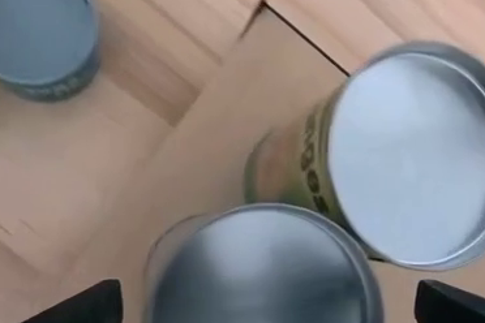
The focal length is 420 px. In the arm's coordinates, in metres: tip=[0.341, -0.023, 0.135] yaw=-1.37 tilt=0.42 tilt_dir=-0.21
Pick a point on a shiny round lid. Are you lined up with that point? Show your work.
Shiny round lid: pixel (266, 304)
Where the gripper would land: (270, 291)
Gap right in the picture: about -0.001 m
Gap up in the picture: about -0.004 m
Picture right, in the arm's axes = (cos(yaw), sin(yaw)) = (cos(-1.37), sin(-1.37)) = (0.199, -0.980)
Picture up, in the arm's axes = (-sin(yaw), cos(yaw)) = (0.980, 0.199)
Move = gap right * picture right + gap up * picture up = -0.001 * (0.199, -0.980) + (-0.004) * (0.980, 0.199) = (-0.004, 0.000) m
New position = tip + move = (0.341, -0.023) + (-0.004, 0.000) = (0.337, -0.023) m
Length of the move = sqrt((-0.004)^2 + 0.000^2) = 0.004 m
Lined up (within 0.02 m)? 0.004 < 0.02, so yes
